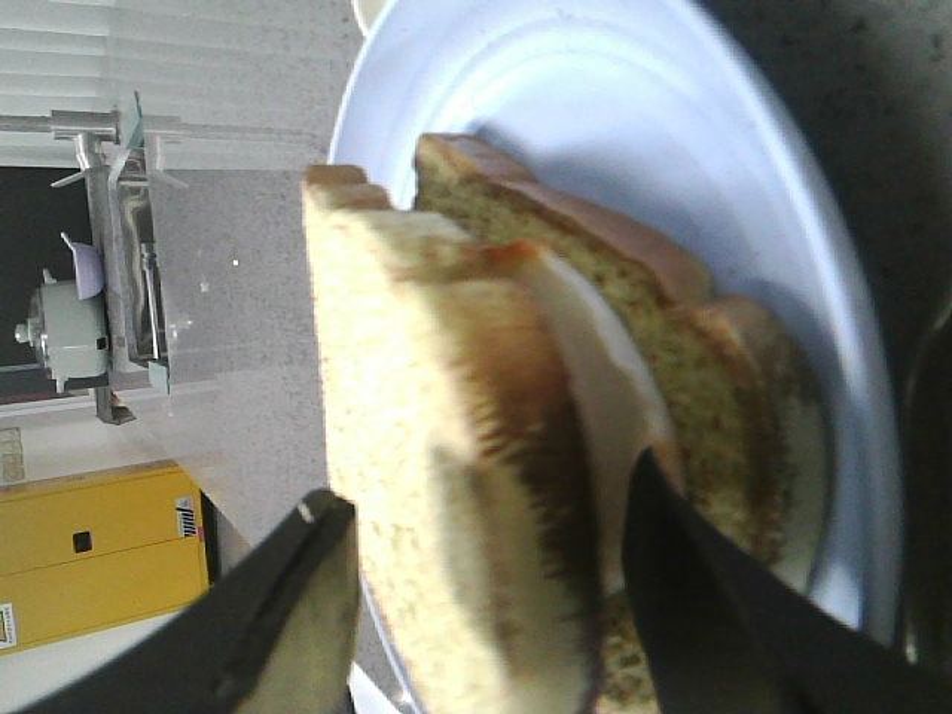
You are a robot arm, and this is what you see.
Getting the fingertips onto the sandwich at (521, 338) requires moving 0.5 cm to the right, 2.7 cm up and 1.9 cm forward.
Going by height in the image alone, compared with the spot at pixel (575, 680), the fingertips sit higher.
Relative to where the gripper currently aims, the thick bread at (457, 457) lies 0.5 cm to the left and 1.0 cm up.
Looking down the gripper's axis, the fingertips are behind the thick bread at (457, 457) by 0.9 cm.
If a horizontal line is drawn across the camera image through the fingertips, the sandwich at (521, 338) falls above it.
